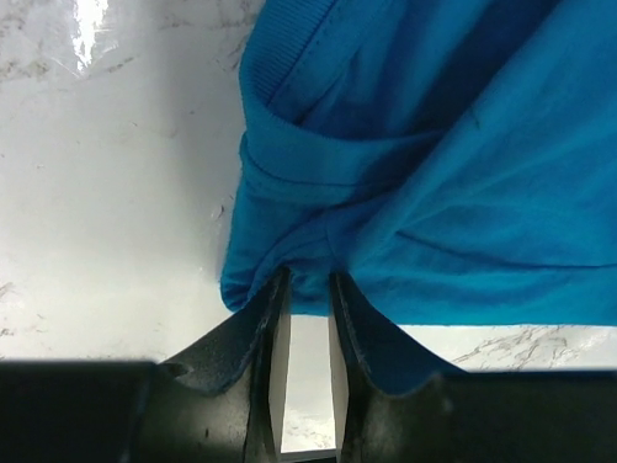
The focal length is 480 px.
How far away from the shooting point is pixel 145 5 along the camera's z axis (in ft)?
0.296

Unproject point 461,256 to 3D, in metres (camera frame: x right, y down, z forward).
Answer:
(0.048, 0.008, 0.150)

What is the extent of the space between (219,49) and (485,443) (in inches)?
3.54

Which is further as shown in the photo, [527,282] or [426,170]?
[527,282]

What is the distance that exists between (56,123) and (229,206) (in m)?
0.046

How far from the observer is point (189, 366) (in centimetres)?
7.7

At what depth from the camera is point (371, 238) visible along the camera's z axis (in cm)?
13.2

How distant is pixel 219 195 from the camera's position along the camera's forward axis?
5.00 inches

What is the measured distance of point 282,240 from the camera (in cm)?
13.7

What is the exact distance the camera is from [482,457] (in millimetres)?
30

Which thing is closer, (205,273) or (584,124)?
(584,124)

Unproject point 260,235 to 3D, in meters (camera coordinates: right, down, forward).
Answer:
(-0.013, 0.001, 0.135)

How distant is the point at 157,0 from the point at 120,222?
0.198ft

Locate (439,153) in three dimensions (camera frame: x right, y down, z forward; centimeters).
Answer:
(3.1, -1.8, 11.2)

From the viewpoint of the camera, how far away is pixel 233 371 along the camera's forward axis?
0.075m

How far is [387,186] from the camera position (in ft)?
0.411

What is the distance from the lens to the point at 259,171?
0.116 m

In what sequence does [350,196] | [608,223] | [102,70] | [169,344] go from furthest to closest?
[169,344], [608,223], [350,196], [102,70]

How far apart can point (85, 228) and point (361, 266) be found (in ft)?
0.255

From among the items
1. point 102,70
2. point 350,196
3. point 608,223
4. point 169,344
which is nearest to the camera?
point 102,70

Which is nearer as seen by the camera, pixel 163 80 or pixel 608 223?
pixel 163 80

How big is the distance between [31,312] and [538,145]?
0.153 meters

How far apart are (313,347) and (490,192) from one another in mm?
96
